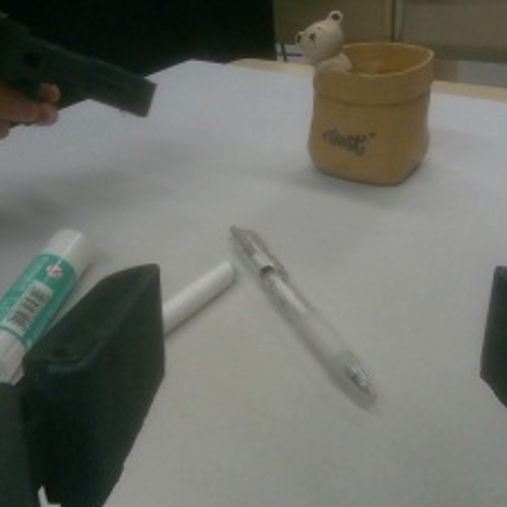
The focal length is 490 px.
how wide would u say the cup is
7.4 cm
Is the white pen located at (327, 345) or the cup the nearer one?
The white pen
